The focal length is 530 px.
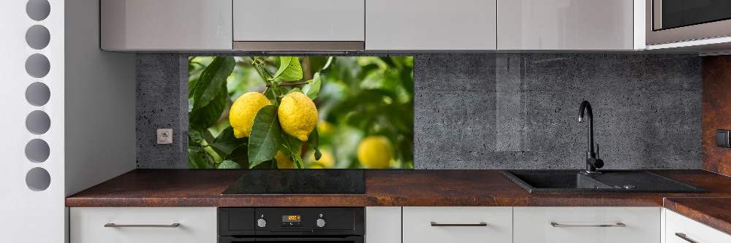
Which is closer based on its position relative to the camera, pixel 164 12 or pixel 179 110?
pixel 164 12

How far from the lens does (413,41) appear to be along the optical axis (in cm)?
205

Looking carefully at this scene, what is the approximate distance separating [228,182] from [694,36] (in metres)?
1.79

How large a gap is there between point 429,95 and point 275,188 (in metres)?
0.87

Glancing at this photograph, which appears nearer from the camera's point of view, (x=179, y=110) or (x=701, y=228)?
(x=701, y=228)

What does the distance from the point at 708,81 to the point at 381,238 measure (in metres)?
1.67

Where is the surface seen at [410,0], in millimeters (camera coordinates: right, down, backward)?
(174, -471, -2055)

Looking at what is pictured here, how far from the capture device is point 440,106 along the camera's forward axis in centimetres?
244

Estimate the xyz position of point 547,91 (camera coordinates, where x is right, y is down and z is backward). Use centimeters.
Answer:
(84, -14, -243)

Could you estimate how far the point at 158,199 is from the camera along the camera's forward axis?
1.78 m

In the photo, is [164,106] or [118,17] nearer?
[118,17]

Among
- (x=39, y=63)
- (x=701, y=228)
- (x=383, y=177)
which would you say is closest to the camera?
(x=701, y=228)

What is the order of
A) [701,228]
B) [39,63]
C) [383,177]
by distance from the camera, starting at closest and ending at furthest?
[701,228] < [39,63] < [383,177]

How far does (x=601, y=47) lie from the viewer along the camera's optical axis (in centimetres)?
207

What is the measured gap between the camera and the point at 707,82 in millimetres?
2367

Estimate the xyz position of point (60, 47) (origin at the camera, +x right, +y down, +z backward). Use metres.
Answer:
(-1.04, -0.25, -1.80)

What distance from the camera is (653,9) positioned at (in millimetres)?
1982

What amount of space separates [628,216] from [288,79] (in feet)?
4.67

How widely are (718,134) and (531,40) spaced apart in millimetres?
974

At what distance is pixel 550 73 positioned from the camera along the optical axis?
7.95 ft

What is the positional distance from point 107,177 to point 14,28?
2.17ft

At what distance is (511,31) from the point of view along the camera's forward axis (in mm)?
2059

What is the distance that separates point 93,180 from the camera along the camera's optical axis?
2012 mm
